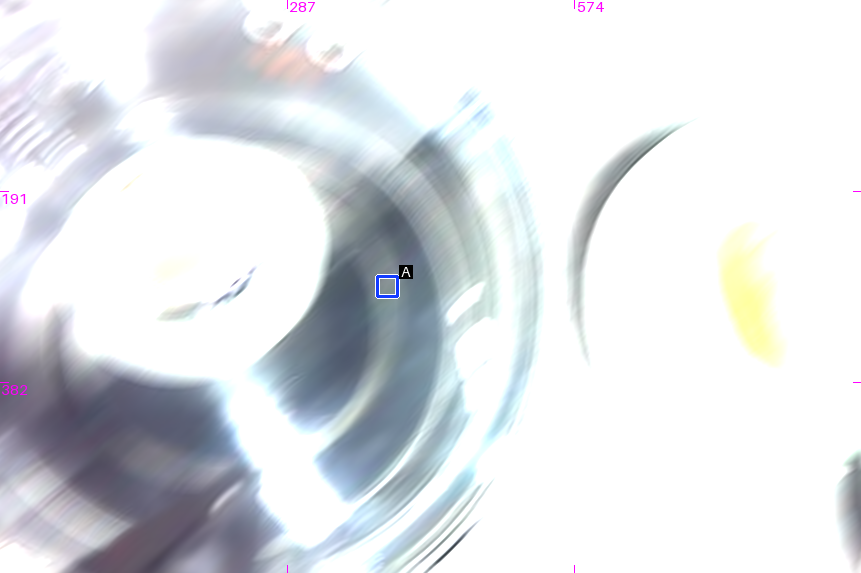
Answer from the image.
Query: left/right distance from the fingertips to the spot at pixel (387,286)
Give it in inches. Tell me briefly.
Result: About 3.2 inches left, I think.
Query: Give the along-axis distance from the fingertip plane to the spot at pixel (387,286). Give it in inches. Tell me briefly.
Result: About 11.2 inches, forward only.
